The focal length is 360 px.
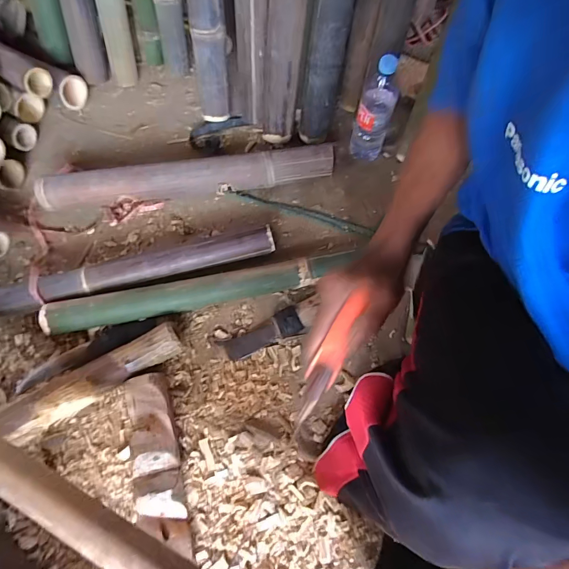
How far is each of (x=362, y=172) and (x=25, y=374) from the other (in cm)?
79.8

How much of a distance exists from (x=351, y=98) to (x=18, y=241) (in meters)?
0.81

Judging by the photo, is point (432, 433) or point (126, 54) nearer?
point (432, 433)

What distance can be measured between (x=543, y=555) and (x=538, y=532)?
0.01 metres

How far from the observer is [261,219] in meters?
0.76

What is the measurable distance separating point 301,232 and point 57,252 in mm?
522

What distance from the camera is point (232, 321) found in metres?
0.70

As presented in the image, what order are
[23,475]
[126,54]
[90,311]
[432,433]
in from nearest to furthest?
[432,433]
[23,475]
[90,311]
[126,54]

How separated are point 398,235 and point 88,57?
99.0 centimetres

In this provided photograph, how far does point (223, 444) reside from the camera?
0.61 metres

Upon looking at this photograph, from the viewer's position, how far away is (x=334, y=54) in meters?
0.68

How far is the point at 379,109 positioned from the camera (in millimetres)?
699

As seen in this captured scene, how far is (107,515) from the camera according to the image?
44.4cm

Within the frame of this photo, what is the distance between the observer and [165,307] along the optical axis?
653mm

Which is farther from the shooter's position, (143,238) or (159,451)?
(143,238)

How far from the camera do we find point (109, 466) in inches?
23.75

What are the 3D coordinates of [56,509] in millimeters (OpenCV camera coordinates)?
(-273, 269, 427)

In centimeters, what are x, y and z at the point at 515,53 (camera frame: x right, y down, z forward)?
(14.5, -14.5, 22.4)

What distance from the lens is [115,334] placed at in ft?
2.19

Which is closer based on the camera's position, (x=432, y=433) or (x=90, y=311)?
(x=432, y=433)

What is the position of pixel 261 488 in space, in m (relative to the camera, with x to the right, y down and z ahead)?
(-0.037, 0.335, 0.584)

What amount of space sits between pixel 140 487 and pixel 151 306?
292mm

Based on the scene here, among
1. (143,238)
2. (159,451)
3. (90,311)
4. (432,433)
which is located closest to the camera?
(432,433)
